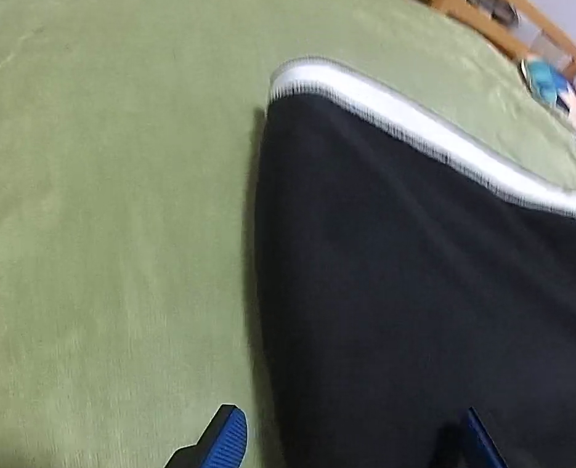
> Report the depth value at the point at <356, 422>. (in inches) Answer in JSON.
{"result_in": 4.4}
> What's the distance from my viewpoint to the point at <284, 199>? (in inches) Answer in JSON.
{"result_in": 6.4}
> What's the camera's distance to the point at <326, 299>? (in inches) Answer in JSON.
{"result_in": 5.4}
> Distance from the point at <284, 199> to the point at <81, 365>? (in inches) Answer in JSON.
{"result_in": 4.2}
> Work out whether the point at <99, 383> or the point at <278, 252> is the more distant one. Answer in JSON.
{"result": "point at <278, 252>"}
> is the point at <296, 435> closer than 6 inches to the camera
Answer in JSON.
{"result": true}
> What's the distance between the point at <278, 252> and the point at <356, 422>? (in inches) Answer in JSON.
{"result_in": 2.8}
